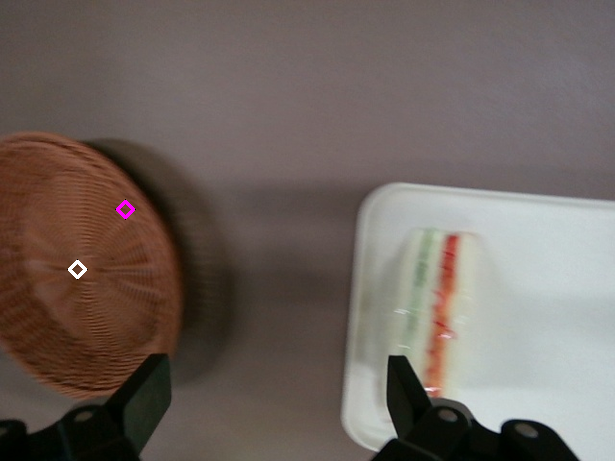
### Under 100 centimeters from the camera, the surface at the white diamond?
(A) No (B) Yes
(B)

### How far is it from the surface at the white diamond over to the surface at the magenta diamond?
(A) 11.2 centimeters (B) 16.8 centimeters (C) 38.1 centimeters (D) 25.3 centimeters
(A)

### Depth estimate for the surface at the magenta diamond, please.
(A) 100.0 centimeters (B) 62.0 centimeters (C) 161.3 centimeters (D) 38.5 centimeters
(D)

